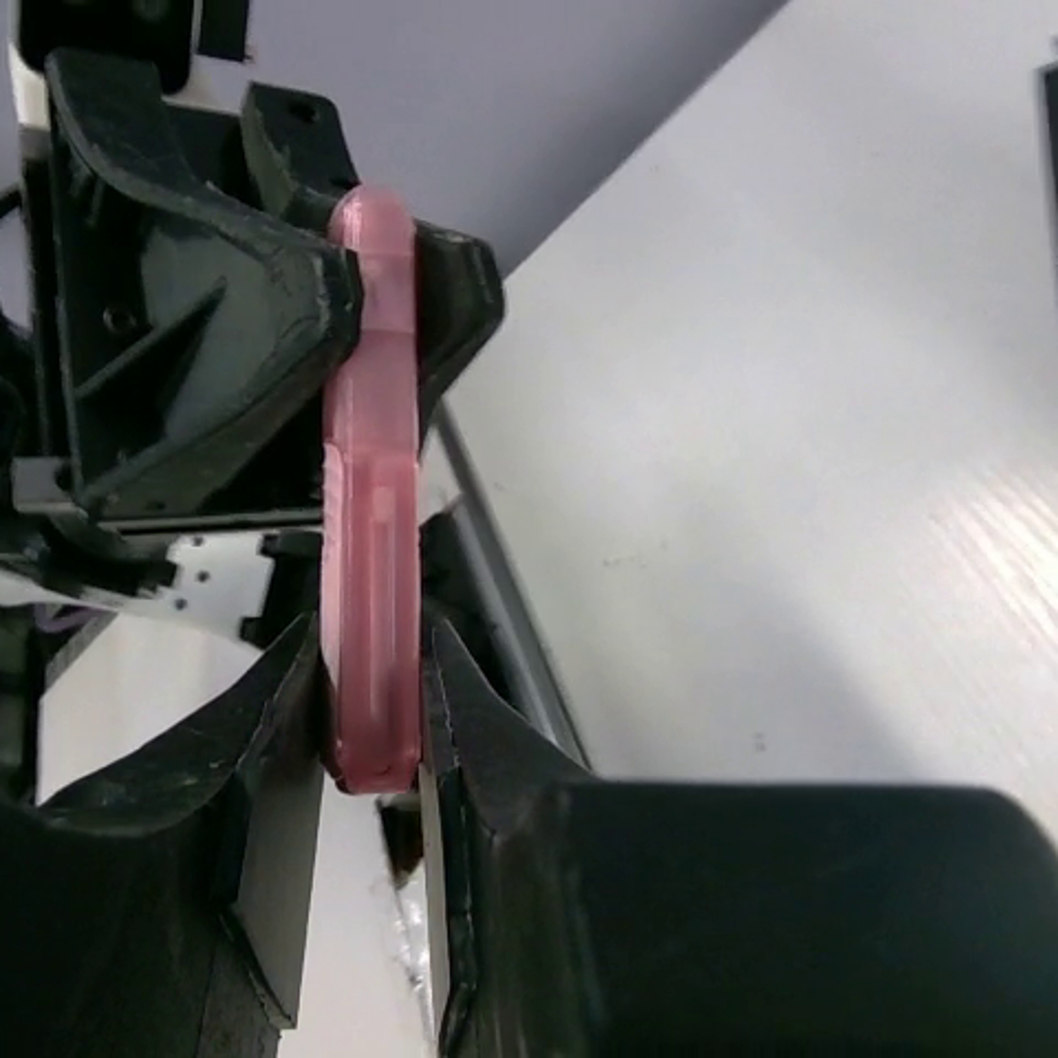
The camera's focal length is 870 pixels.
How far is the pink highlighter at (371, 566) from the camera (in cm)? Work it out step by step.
Real span ≈ 8.4 cm
Edge pixels: (371, 188), (371, 792)
Apparent span = 792 - 188 = 604 px
Depth = focal length * real span / apparent span = 870 * 8.4 / 604 = 12.1 cm
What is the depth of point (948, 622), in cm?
36.1
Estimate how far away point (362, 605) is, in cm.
11.8
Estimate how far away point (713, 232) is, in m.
0.52
